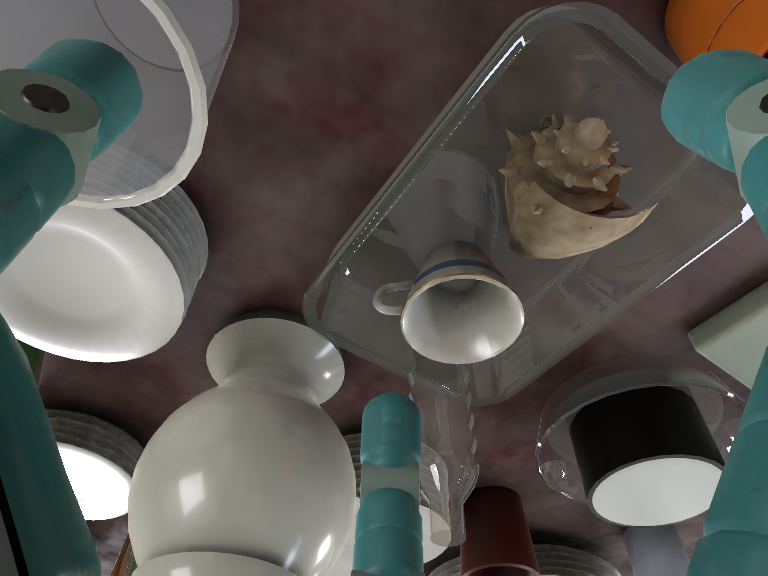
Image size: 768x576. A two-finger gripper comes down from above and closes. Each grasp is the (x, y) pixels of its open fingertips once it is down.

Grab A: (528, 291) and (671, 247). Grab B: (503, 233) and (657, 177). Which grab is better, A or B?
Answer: B

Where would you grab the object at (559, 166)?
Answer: [[492, 223], [647, 164]]

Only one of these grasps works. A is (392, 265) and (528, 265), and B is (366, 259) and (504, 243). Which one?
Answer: A

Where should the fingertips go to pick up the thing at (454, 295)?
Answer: [[394, 293], [524, 279]]

